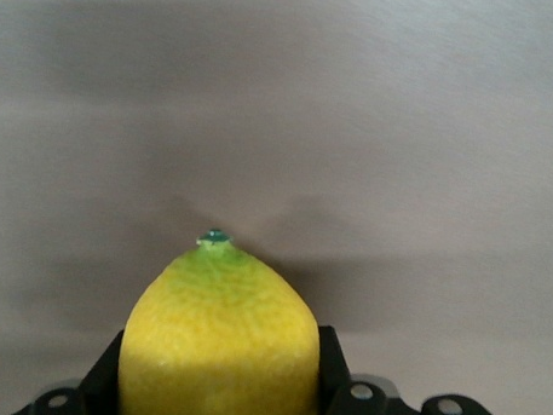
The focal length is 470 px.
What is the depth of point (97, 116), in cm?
15.7
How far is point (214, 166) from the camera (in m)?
0.161
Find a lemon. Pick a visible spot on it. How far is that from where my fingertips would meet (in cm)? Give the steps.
Where the fingertips would meet: pixel (226, 345), depth ≈ 16.4 cm
Lemon: pixel (218, 375), depth ≈ 11.2 cm
Ahead = object depth − fingertip depth = 11.2 − 16.4 = -5.2 cm
Right of the fingertips ≈ 0.2 cm
Down from the fingertips ≈ -1.1 cm
Straight-line distance = √(ahead² + right² + down²) = √((-5.2)² + 0.2² + (-1.1)²) = 5.3 cm
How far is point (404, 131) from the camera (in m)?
0.154
